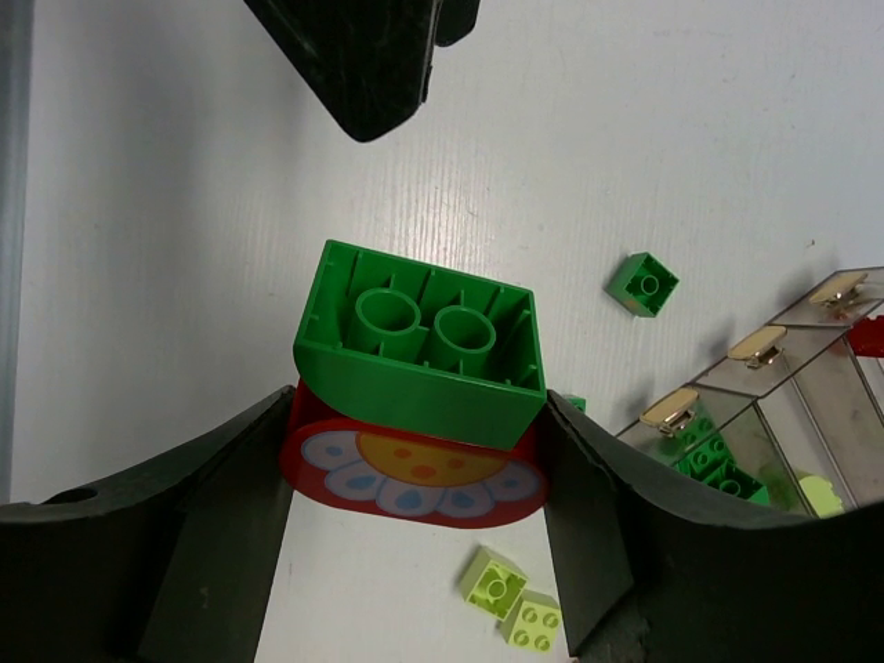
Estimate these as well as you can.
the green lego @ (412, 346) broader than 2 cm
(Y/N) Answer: Y.
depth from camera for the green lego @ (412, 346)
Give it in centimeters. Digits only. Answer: 11
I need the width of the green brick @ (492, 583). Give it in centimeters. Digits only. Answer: 4
